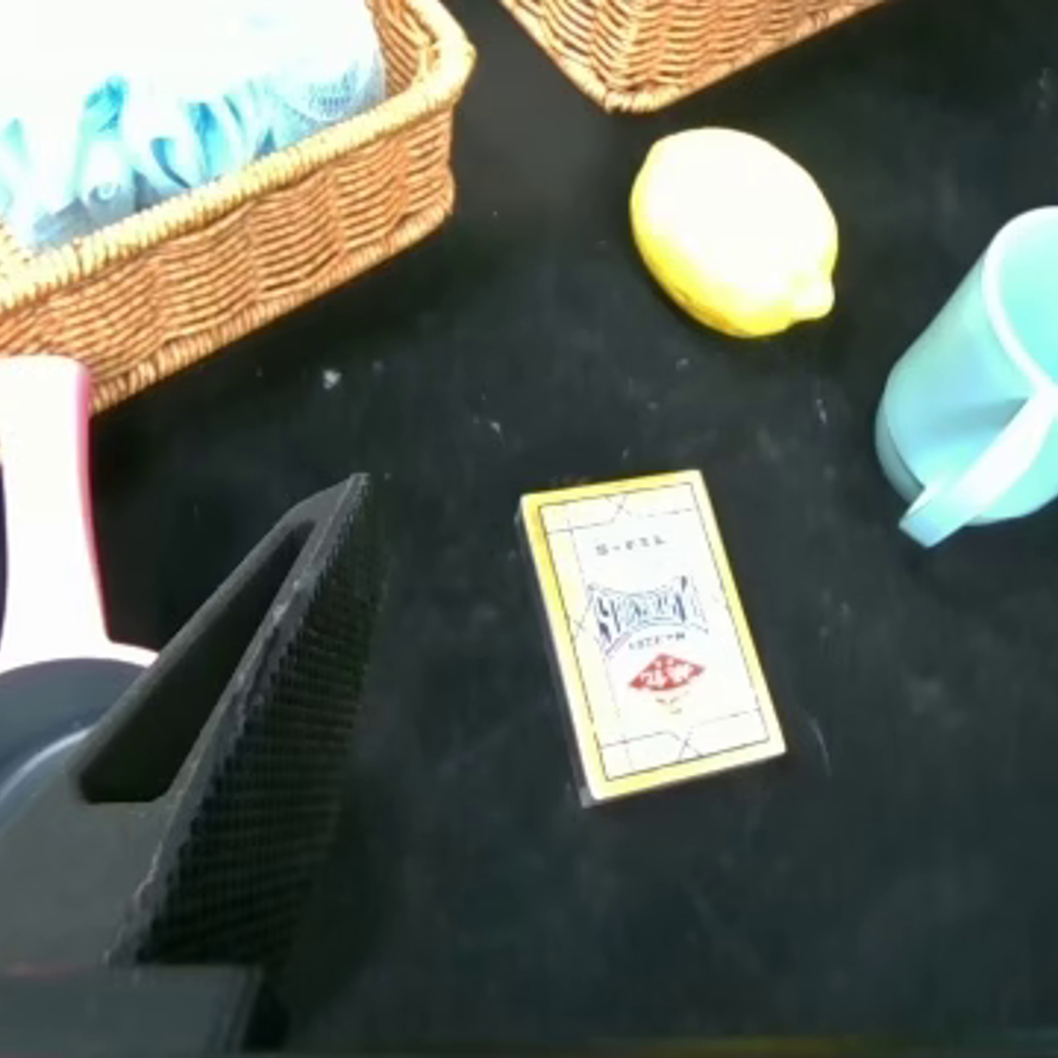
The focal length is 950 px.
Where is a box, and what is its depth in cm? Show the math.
Position in the image: (650, 636)
Edges: (620, 483), (687, 781)
Span in the image = sqrt((687 - 620)^2 + (781 - 483)^2) = 305 px
Real span ≈ 9.7 cm
Distance from the camera = focal length * real span / span in the image = 950 * 9.7 / 305 = 30.2 cm
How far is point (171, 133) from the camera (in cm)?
25.2
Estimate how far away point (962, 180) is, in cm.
43.9
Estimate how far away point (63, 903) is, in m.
0.07
